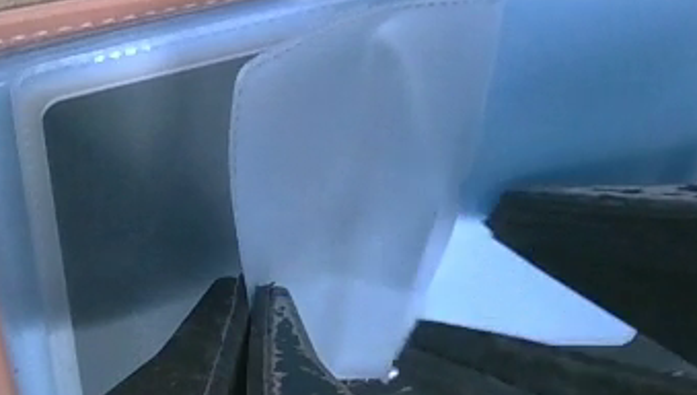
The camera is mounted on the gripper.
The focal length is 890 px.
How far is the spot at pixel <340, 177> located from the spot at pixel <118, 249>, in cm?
About 3.8 cm apart.
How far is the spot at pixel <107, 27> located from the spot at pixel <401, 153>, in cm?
About 5.5 cm apart.
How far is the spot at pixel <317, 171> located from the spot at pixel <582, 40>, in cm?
About 5.1 cm apart.
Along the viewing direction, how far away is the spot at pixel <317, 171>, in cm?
14.5 cm.
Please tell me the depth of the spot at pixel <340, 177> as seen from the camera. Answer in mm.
It's roughly 148 mm from the lens.
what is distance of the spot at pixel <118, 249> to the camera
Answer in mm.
I'd estimate 138 mm.
